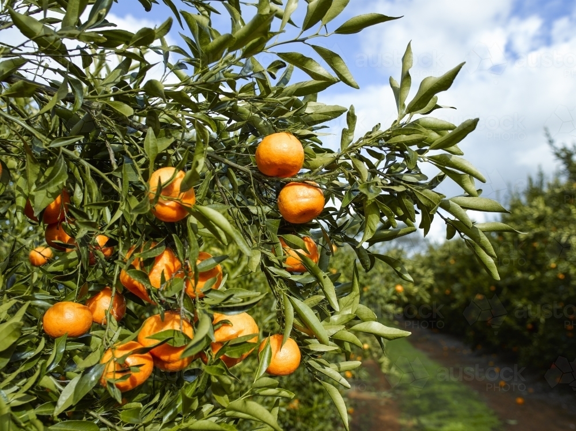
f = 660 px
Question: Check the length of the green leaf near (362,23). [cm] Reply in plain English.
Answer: Estimated 8.5cm.

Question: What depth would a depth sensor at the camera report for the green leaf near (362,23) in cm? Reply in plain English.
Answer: The green leaf near (362,23) sits about 83.5cm away.

